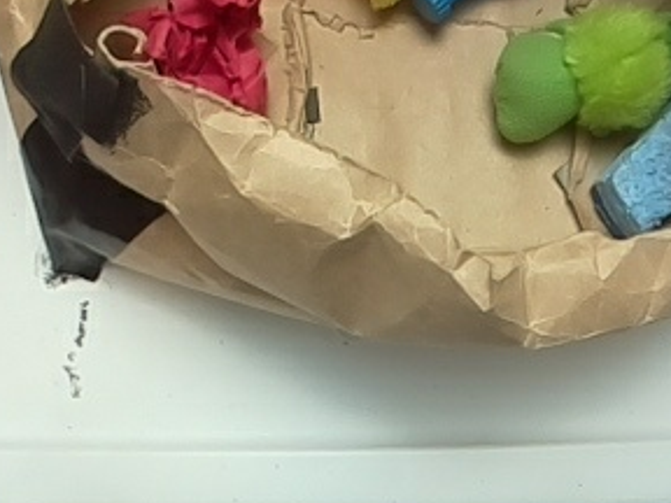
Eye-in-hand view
### From this vantage point, how far off is the surface at 180,303? Round it. Use a full sentence.
The surface at 180,303 lies at roughly 0.28 meters from the camera.

### How far into the scene is the surface at 304,199, counting from the camera? Round it. Use a full sentence.
The surface at 304,199 appears at a camera distance of 0.18 meters.

### How far into the scene is the surface at 327,182, counting from the camera? Round it. Use a full sentence.
The range from the camera to the surface at 327,182 is 0.18 meters.

